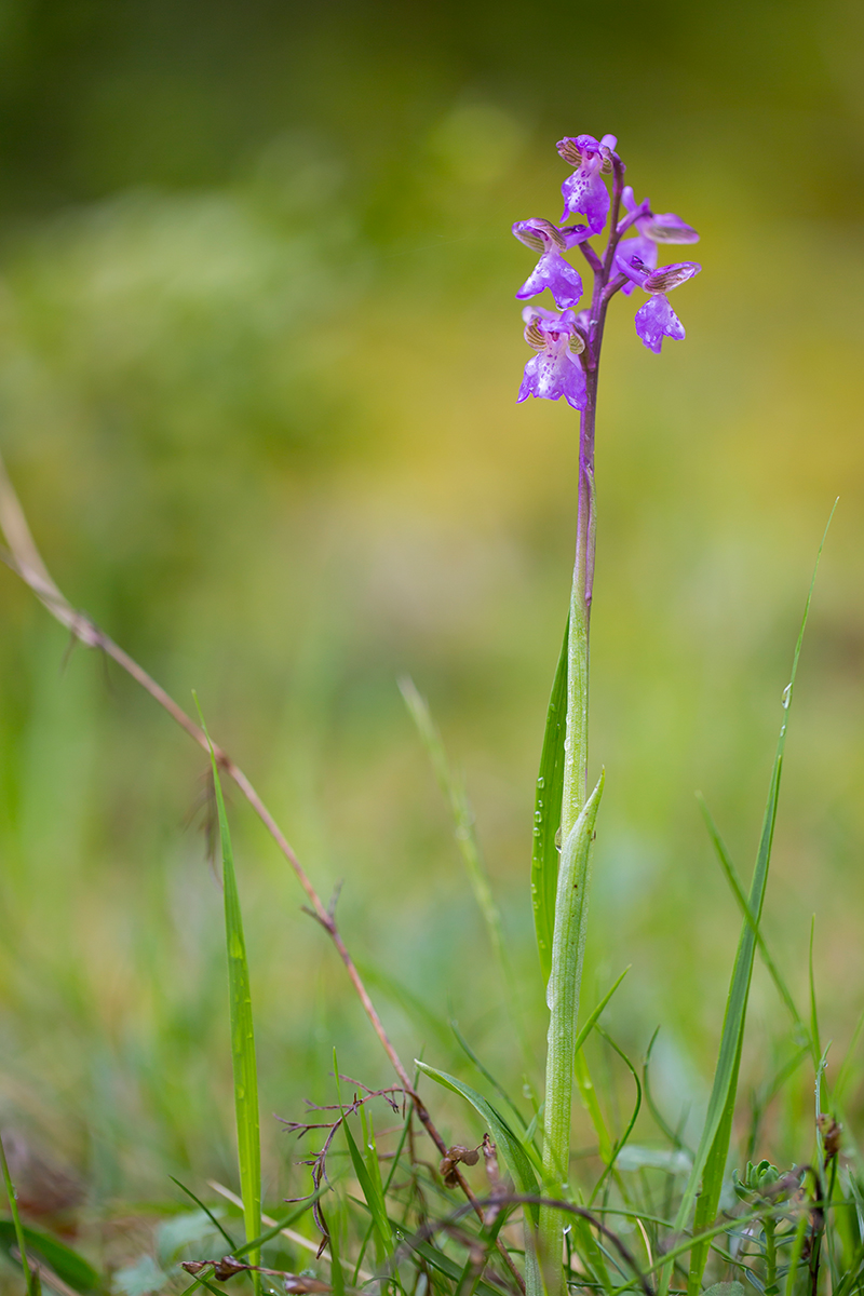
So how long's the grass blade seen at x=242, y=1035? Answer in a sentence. At its longest, the grass blade seen at x=242, y=1035 measures roughly 90 millimetres.
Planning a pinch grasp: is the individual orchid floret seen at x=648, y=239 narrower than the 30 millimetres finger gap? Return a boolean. true
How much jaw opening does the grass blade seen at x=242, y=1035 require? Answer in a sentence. For the grass blade seen at x=242, y=1035, the width is 3 millimetres.
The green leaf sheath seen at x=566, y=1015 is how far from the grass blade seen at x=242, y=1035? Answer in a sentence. The grass blade seen at x=242, y=1035 and the green leaf sheath seen at x=566, y=1015 sit about 49 millimetres from each other.
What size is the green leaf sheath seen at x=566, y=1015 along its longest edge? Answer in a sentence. The true length of the green leaf sheath seen at x=566, y=1015, not its pixel size, is 72 millimetres.
